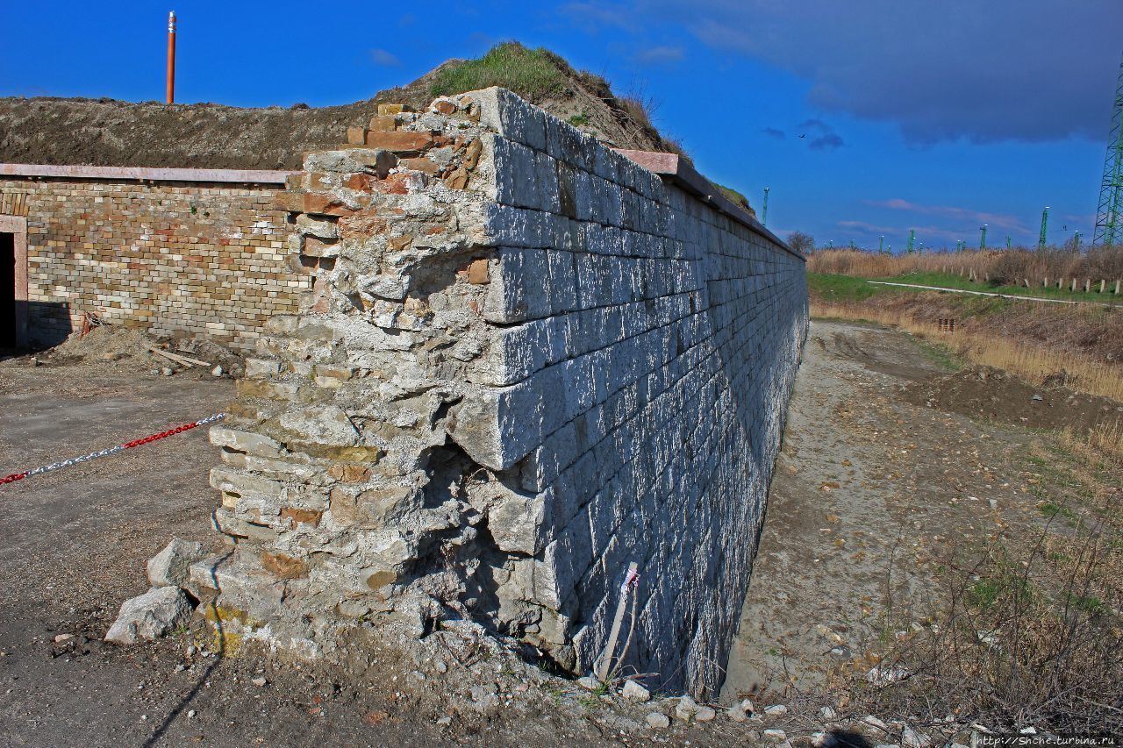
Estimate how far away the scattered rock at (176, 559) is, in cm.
321.9
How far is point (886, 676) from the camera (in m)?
4.27
